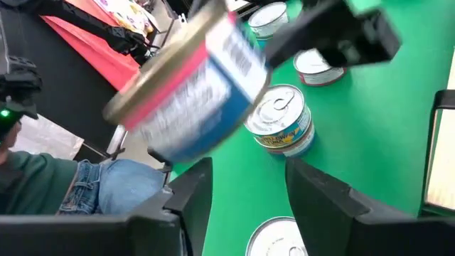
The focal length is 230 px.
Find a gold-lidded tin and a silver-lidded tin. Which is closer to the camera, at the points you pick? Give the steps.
Gold-lidded tin: at (193, 94), depth: about 10.8 cm
Silver-lidded tin: at (277, 123), depth: about 29.0 cm
Comparison: 10.8 < 29.0
Answer: gold-lidded tin
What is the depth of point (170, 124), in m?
0.112
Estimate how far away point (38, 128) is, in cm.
183.3
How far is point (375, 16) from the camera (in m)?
0.143
